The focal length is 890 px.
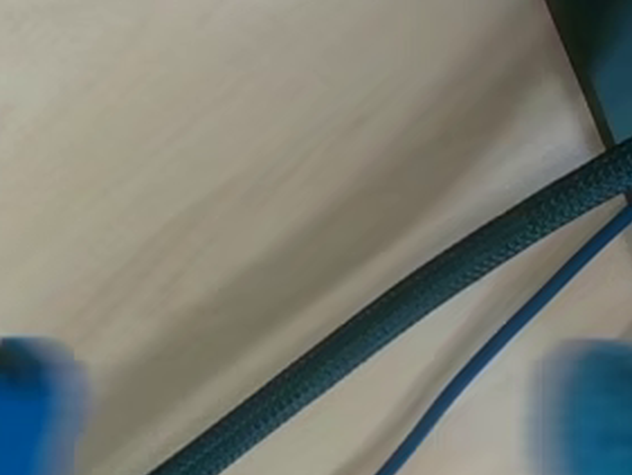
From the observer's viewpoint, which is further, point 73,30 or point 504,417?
point 504,417

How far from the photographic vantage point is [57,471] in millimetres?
279

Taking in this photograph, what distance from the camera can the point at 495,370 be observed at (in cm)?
31.6

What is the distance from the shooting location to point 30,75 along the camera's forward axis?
25.2cm

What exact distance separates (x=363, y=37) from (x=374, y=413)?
0.409ft

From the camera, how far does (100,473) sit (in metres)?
0.283

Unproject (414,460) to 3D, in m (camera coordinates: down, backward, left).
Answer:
(0.080, -0.315, -0.035)

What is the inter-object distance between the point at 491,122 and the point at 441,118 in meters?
0.017

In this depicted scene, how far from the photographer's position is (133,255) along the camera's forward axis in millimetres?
272

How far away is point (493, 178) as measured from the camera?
299 mm

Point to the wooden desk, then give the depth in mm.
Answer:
(172,77), 263 mm

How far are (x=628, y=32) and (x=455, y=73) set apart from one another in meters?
0.055

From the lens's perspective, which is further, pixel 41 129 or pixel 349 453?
pixel 349 453

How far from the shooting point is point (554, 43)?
0.294 meters

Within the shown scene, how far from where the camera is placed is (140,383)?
0.280 m

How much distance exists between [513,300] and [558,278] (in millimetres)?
16

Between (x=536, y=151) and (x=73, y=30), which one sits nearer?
(x=73, y=30)

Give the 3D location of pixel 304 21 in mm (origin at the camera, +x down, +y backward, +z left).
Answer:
(-63, -271, 4)
